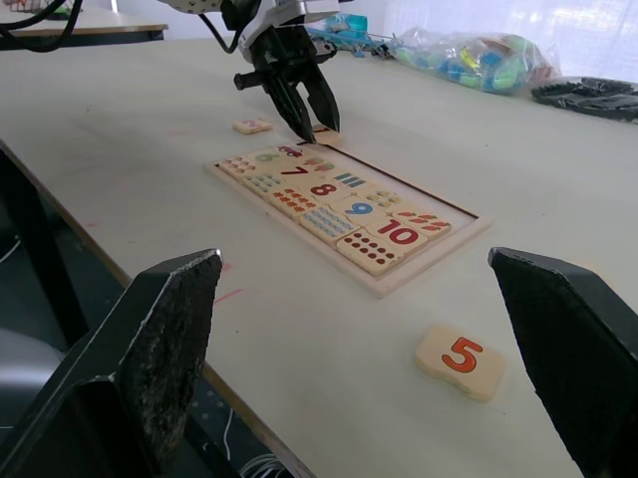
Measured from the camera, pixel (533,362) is 8cm away.
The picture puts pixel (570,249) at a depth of 27cm.
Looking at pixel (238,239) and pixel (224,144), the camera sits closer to pixel (238,239).
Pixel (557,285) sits 7cm from the camera.
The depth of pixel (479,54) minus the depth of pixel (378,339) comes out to 45cm.
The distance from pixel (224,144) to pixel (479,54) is 49cm.
